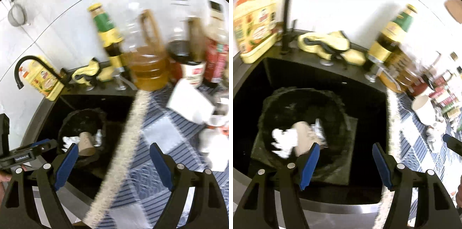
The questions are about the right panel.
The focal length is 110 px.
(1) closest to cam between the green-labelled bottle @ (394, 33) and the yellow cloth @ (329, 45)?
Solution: The green-labelled bottle sits closer.
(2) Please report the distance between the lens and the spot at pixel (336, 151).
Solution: The spot at pixel (336, 151) sits about 25.3cm away.
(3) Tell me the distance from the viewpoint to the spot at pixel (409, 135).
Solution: About 27.8cm.
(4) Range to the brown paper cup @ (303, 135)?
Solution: 27.2cm from the camera.
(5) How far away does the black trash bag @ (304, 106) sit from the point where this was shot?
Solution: Depth: 30.9cm.
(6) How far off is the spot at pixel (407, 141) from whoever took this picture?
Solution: It's 26.4cm away.
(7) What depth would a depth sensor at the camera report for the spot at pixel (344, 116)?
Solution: 29.6cm from the camera.
